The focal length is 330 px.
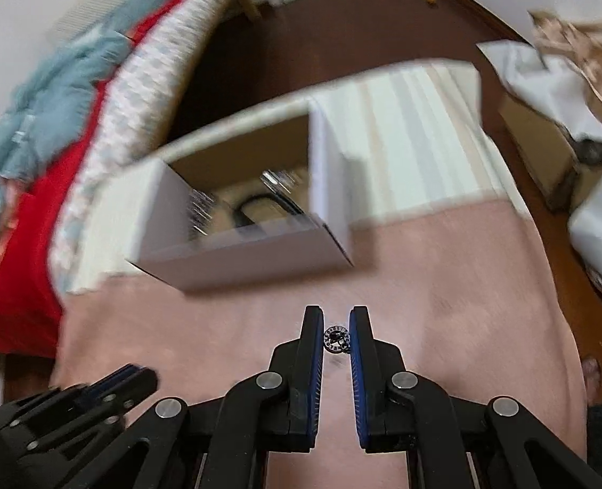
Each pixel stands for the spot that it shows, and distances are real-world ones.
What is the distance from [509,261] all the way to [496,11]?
4.162 feet

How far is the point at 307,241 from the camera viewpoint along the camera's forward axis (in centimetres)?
22.6

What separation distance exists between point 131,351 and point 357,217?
0.28 meters

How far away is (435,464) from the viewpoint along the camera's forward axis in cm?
4.6

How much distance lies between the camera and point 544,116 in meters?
0.50

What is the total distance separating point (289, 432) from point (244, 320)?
0.22m

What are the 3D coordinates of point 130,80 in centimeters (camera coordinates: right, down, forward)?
(-45.6, -41.6, 69.4)

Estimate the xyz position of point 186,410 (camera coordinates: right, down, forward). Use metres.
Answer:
(-0.027, 0.038, 0.065)

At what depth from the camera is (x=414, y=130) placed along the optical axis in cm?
29.7

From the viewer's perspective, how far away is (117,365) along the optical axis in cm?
31.2

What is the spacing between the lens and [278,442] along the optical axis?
6.4 centimetres

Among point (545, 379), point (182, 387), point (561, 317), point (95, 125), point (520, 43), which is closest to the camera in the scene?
point (545, 379)

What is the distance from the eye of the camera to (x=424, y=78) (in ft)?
1.08

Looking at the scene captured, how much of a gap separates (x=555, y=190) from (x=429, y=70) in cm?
42.8

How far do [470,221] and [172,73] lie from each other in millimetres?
809

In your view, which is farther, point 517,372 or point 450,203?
point 450,203

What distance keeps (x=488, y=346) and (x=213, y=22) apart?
55.33 inches

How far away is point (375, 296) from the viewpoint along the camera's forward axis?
0.786 ft

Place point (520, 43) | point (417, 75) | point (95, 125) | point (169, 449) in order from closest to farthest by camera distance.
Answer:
1. point (169, 449)
2. point (417, 75)
3. point (95, 125)
4. point (520, 43)

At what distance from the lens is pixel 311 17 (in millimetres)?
1526

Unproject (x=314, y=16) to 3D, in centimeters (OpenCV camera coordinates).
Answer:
(4.1, -127.8, 152.9)

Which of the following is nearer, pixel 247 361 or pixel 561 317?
pixel 561 317

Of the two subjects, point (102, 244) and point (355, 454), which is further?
point (102, 244)
